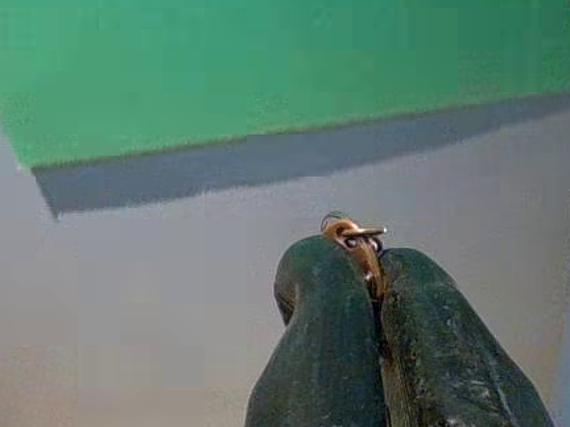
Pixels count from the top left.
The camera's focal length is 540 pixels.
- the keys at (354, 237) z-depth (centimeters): 10
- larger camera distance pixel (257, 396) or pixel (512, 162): pixel (512, 162)
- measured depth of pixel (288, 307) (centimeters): 8
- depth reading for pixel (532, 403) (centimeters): 6
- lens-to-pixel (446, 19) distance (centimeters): 48
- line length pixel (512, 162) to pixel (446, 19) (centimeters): 17
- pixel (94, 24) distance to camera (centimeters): 51
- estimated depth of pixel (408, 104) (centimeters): 52
